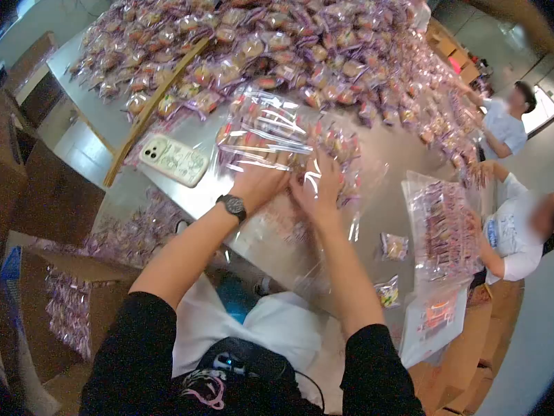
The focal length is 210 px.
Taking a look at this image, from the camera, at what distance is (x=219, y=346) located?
0.418m

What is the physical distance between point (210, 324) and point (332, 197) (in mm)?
408

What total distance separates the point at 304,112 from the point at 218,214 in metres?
0.366

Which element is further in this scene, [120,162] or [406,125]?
[406,125]

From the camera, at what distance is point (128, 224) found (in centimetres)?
90.1

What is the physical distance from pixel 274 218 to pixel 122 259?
903 millimetres

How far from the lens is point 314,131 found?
1.573ft

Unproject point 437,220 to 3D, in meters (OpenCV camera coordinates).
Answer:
(0.525, 0.041, 0.554)

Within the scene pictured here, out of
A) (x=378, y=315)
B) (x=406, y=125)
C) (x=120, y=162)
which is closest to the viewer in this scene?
(x=378, y=315)

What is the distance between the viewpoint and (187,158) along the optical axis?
0.436m

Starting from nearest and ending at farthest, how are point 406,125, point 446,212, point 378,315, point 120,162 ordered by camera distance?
point 378,315 < point 120,162 < point 446,212 < point 406,125

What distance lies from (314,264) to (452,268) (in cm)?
49.4

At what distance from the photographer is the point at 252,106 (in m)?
0.429

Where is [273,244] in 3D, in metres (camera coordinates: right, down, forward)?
(-0.008, 0.077, 0.446)

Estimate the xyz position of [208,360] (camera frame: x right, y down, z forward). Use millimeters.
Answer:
(-160, 356, 386)

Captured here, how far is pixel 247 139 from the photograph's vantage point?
41.1 cm

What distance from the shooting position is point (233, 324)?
46.9 centimetres

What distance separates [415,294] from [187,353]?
632mm

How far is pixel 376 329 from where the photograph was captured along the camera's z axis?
0.873 feet

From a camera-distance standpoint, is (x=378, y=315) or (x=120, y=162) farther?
(x=120, y=162)

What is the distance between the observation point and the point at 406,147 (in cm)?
64.0

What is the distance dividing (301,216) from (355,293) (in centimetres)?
21.9
